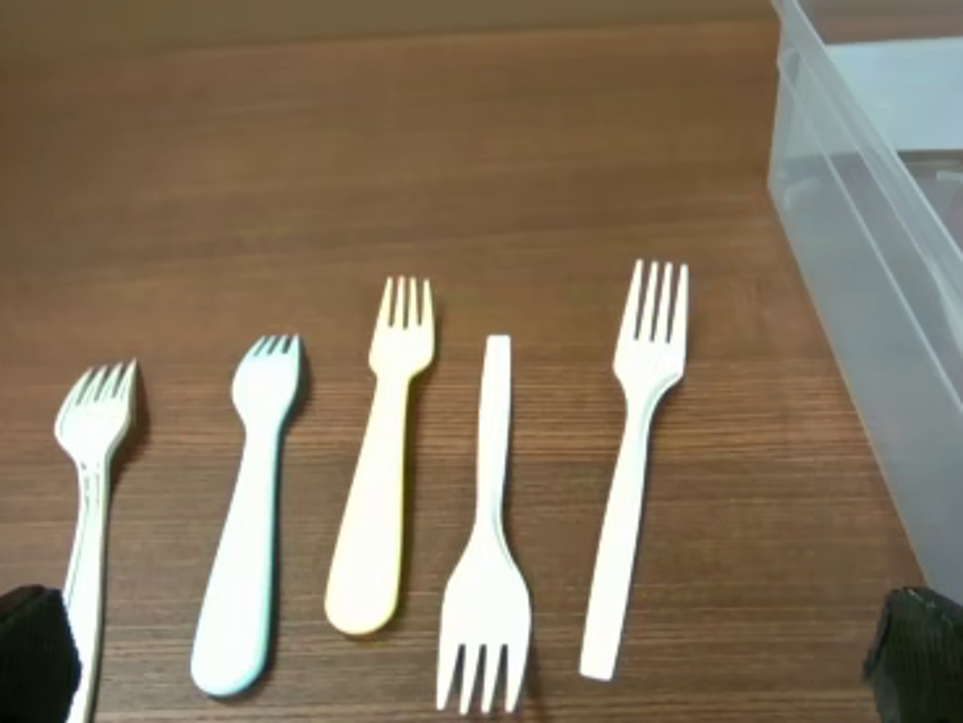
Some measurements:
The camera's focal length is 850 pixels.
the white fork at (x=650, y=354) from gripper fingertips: 25.1 centimetres
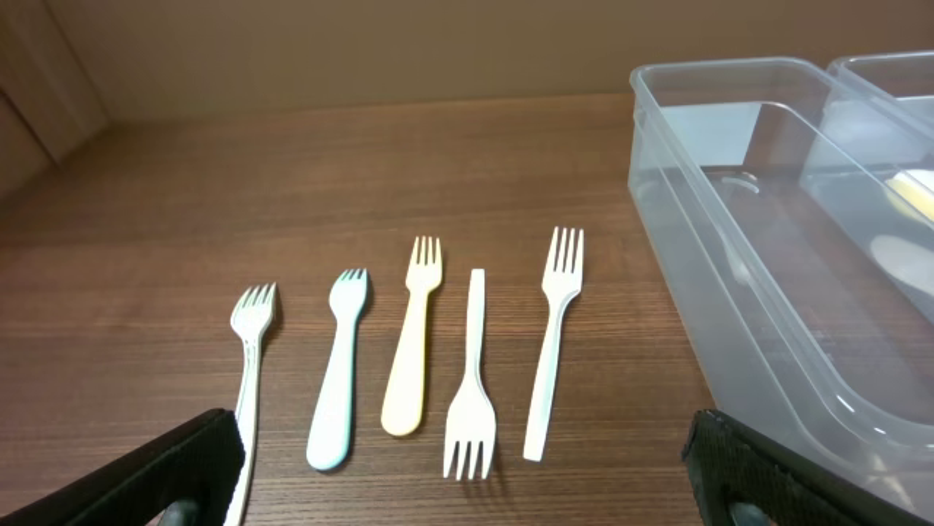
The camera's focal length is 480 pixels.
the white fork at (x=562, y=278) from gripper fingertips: 25.2 centimetres
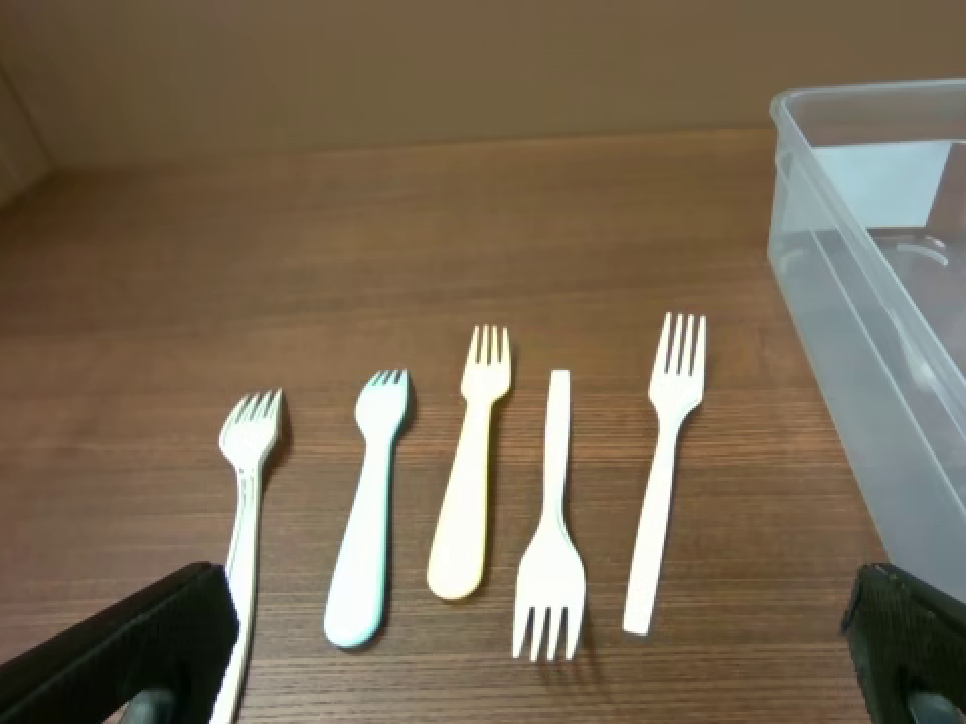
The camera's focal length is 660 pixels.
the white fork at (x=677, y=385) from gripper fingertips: 25.1 centimetres
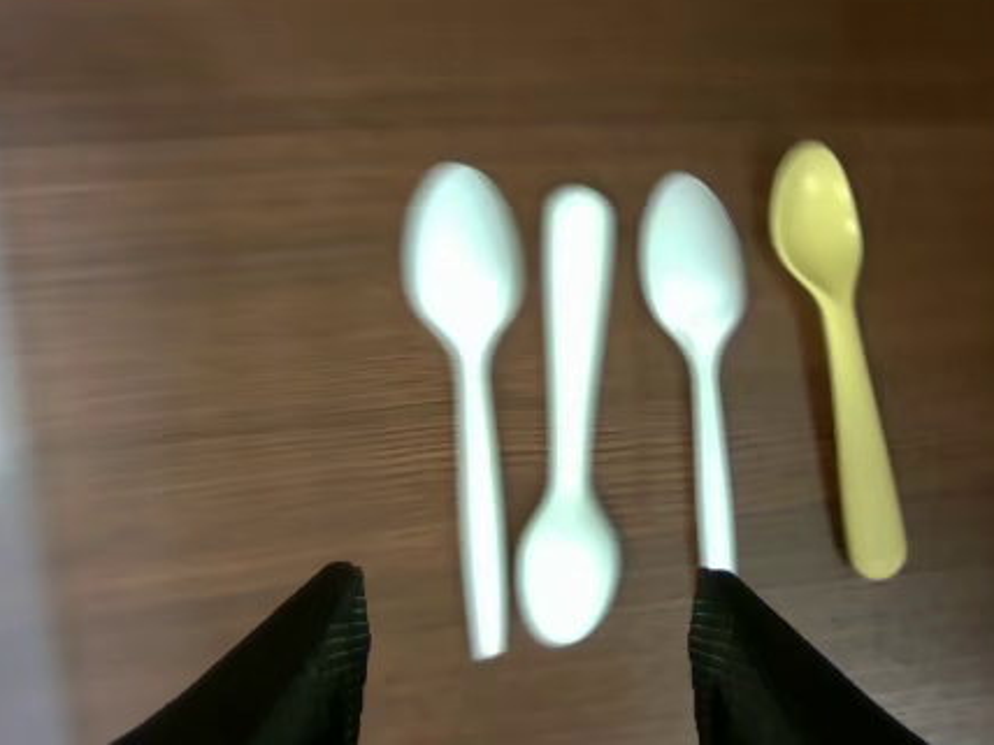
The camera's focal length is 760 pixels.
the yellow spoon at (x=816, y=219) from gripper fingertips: 21.5 centimetres
